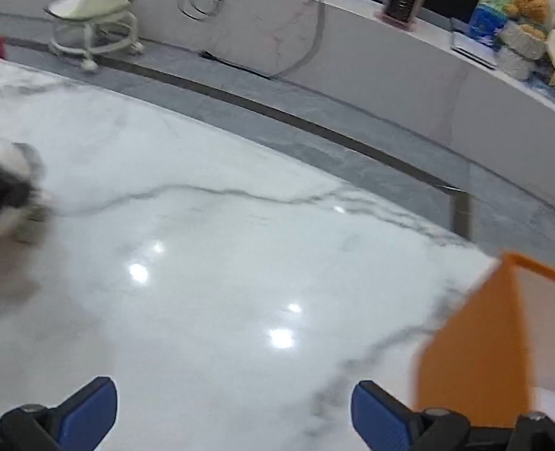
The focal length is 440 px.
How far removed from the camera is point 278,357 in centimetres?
28.1

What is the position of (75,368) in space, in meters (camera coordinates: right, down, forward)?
(-0.123, 0.085, 0.242)

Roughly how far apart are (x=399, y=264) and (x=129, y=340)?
8.81 inches

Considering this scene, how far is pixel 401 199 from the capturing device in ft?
3.668

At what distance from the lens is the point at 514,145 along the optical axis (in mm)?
1263

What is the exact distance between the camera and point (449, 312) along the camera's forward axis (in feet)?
1.120

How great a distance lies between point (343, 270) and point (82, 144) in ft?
0.862

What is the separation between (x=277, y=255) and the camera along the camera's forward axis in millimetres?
343

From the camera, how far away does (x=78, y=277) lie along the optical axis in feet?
0.945

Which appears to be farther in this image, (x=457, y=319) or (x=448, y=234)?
(x=448, y=234)

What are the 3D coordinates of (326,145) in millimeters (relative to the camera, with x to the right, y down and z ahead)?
(134, -218, 1204)

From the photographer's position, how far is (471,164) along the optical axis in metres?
1.348

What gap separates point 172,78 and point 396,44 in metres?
0.684

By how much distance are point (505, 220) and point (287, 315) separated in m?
1.101

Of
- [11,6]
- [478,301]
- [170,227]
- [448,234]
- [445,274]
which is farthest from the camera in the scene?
[11,6]

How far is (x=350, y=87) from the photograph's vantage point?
136.1 centimetres

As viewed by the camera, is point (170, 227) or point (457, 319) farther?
point (170, 227)
